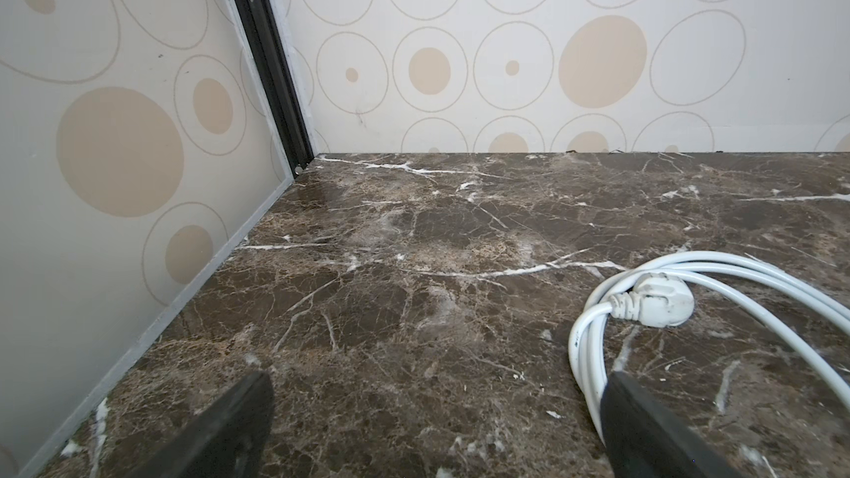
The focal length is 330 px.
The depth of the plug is 21.0 cm.
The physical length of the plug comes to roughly 5.3 cm.
